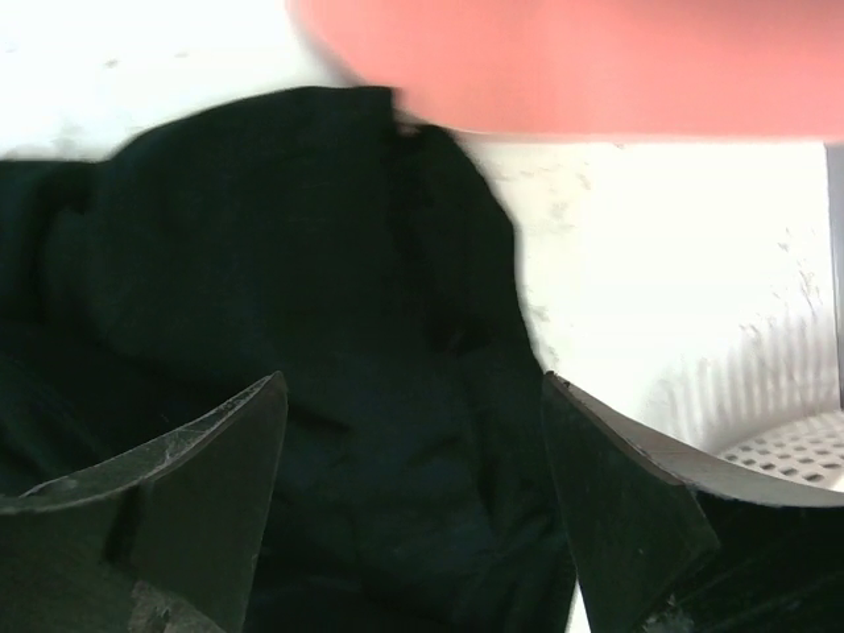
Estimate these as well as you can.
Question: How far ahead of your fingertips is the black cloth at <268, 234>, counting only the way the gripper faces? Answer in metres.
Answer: 0.069

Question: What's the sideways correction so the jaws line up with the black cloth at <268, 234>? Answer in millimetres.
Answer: 54 to the left

